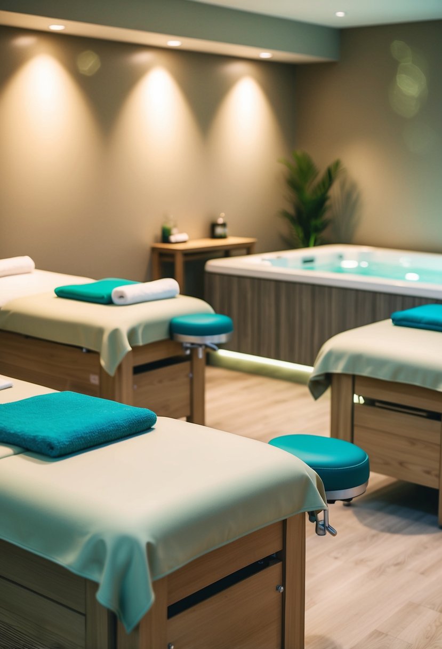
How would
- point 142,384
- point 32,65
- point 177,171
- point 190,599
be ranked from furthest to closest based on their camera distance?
point 177,171
point 32,65
point 142,384
point 190,599

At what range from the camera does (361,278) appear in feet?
13.9

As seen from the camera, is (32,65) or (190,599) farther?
(32,65)

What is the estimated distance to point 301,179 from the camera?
5.70m

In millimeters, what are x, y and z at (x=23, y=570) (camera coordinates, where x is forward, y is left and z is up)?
(1637, 404, -503)

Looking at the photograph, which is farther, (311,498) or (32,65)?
(32,65)

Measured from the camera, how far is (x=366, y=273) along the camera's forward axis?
534cm

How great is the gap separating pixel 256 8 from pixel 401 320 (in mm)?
2386

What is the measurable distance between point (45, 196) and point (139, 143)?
748 millimetres

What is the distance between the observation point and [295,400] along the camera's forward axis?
4.27 m

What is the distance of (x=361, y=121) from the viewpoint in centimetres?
564

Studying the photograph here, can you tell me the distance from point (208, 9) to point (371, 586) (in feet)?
11.1

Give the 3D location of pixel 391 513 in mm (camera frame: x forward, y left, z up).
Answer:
(2902, -618, -683)

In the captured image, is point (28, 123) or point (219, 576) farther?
point (28, 123)

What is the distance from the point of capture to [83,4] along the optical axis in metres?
3.89

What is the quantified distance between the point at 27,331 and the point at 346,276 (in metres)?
1.80

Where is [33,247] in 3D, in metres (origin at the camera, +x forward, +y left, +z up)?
(4.33, 1.01, 0.41)

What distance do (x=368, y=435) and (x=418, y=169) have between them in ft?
9.71

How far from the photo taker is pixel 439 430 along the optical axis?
274 centimetres

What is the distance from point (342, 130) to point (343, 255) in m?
0.95

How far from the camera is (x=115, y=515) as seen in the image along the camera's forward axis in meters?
1.47

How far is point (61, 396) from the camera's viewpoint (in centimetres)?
208

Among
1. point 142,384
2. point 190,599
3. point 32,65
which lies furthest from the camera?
point 32,65
